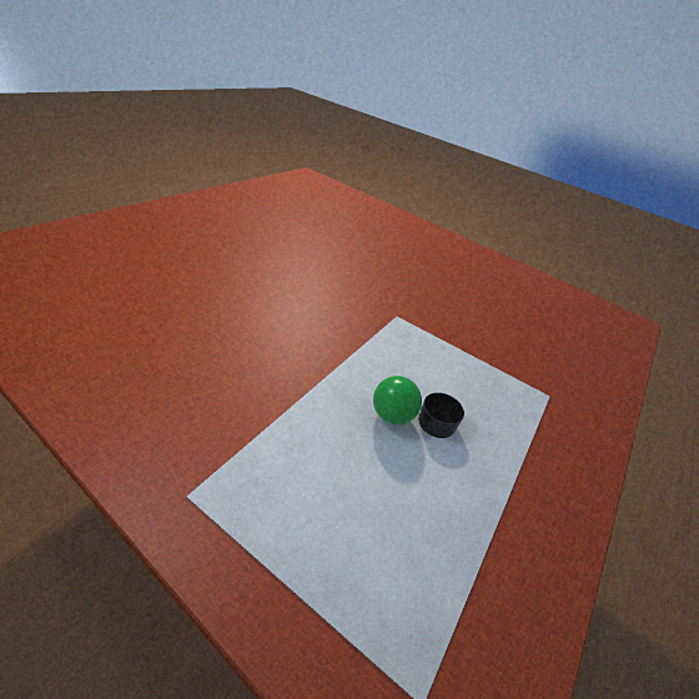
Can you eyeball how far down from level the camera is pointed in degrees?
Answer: ~40°.
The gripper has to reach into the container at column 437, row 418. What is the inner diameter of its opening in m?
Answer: ~0.05 meters.
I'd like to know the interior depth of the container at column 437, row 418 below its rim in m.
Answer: ~0.03 meters.
